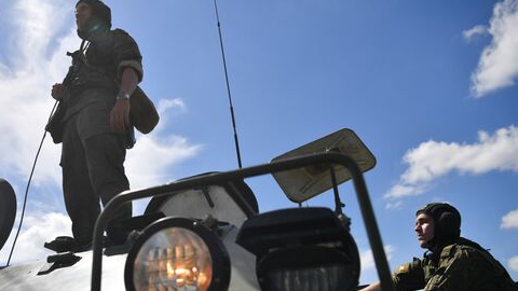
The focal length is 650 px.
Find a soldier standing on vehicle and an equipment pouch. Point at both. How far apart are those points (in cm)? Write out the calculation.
Soldier standing on vehicle: at (96, 121), depth ≈ 395.2 cm
Equipment pouch: at (57, 123), depth ≈ 435.6 cm
Difference in the image plane ≈ 33.9 cm
Depth difference = 435.6 - 395.2 = 40.4 cm
Distance = √(difference in the image plane² + depth difference²) = √(33.9² + 40.4²) = 52.7 cm
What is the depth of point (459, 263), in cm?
409.9
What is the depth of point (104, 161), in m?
3.856
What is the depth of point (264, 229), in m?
2.149
